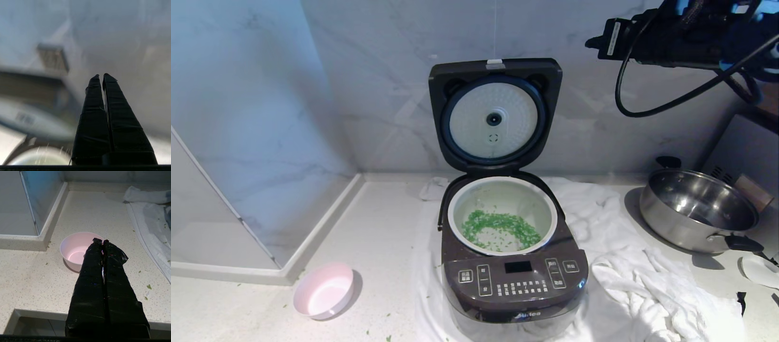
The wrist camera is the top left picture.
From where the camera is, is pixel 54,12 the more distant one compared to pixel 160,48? Yes
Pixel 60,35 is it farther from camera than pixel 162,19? Yes
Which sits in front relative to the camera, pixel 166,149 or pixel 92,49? Pixel 92,49
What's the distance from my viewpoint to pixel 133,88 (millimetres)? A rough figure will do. Approx. 433 millimeters
